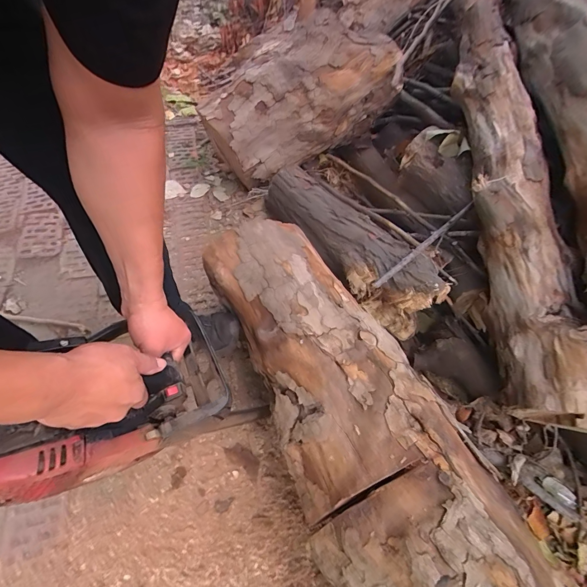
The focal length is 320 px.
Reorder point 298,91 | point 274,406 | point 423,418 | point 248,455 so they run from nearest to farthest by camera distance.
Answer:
point 423,418
point 274,406
point 248,455
point 298,91

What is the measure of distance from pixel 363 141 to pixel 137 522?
1366 mm

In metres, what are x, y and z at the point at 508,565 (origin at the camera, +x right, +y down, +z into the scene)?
(0.269, 0.341, 0.401)

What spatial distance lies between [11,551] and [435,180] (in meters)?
1.38

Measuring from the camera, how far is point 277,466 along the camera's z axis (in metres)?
0.72

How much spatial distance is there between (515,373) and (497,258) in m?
0.26

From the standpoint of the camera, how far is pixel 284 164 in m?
1.16

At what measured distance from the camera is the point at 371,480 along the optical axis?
1.561 feet

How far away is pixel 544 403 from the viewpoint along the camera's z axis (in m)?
0.59

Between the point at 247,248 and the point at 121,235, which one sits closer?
the point at 121,235

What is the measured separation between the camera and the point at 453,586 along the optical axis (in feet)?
1.29

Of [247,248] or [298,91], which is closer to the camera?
[247,248]

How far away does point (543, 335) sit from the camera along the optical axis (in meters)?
0.62

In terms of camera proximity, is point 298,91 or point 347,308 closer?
point 347,308

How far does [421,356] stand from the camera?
2.823 ft

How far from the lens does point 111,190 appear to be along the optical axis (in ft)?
1.22

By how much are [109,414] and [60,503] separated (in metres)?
0.51

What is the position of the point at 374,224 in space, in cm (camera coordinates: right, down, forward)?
(22.4, -19.2, 88.6)

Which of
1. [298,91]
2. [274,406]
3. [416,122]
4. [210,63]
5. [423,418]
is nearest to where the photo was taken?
[423,418]

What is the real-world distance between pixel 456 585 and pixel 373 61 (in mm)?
1288

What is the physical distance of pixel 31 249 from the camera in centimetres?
100.6

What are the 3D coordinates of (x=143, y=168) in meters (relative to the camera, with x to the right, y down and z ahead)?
(-0.178, -0.149, 0.379)

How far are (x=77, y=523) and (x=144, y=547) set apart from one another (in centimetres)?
14.9
